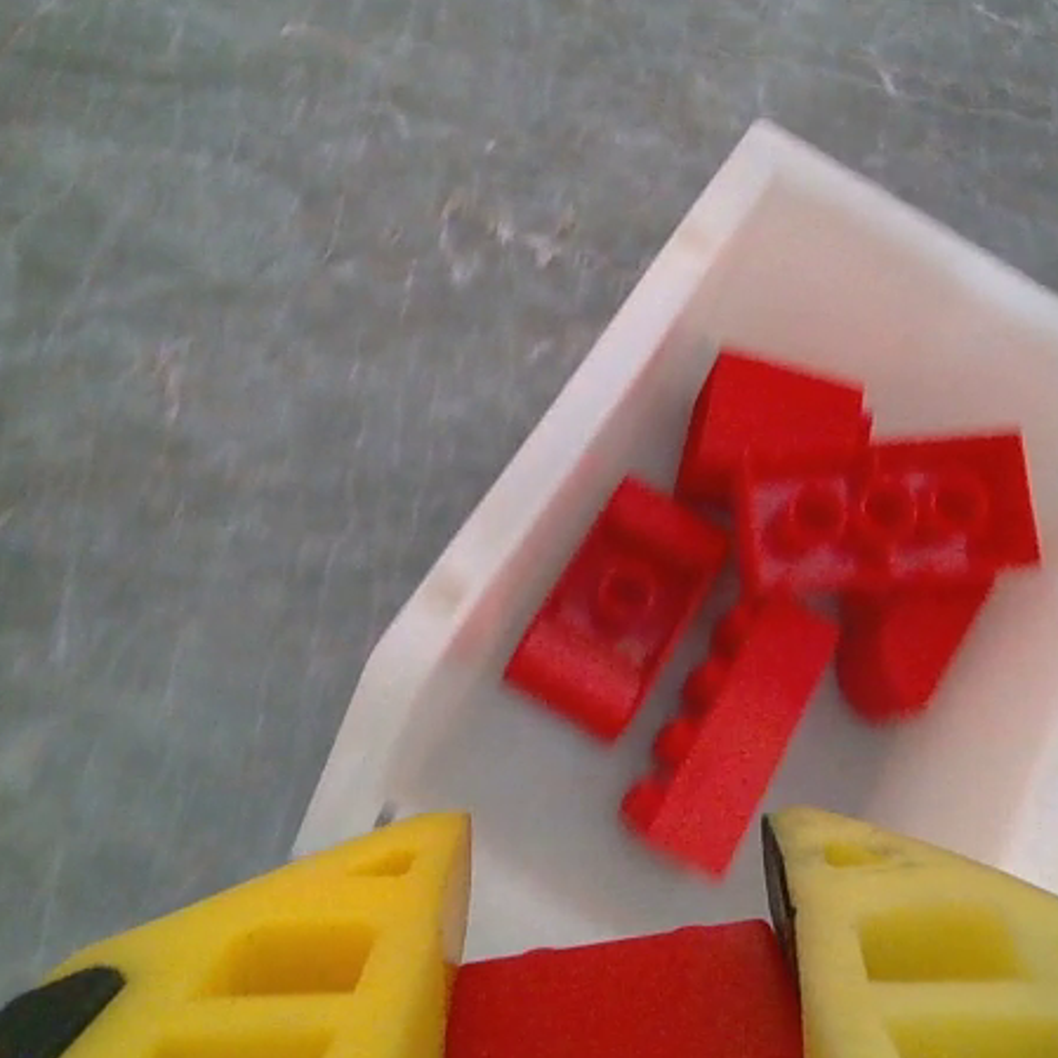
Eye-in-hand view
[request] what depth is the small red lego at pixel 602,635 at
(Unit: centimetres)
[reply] The depth is 22.3 cm.
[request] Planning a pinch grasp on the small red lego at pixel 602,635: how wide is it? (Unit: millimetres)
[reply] Just about 31 mm.
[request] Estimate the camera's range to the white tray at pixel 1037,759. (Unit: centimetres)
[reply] The camera is 16.9 cm from the white tray at pixel 1037,759.
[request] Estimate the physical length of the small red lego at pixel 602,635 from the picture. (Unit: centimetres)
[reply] I'd guess 5.8 cm.
